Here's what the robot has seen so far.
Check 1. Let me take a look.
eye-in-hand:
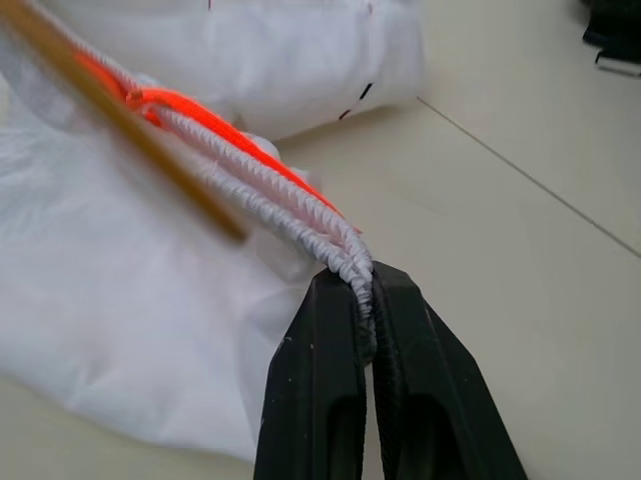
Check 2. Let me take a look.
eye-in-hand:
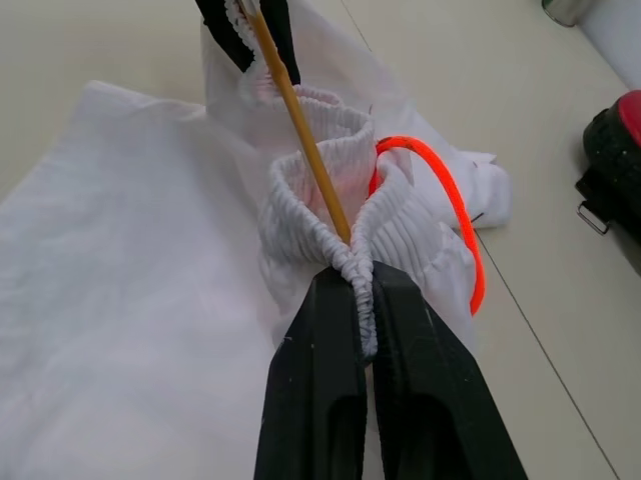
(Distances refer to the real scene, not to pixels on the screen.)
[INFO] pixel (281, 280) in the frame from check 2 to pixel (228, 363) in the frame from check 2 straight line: 11.0cm
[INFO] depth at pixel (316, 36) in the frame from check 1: 24.4cm
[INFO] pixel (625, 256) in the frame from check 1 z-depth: 21.7cm
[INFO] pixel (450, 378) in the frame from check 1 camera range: 6.1cm
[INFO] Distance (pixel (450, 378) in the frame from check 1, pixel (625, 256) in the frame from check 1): 21.7cm
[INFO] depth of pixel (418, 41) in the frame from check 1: 27.1cm
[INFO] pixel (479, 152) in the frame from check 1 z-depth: 25.2cm
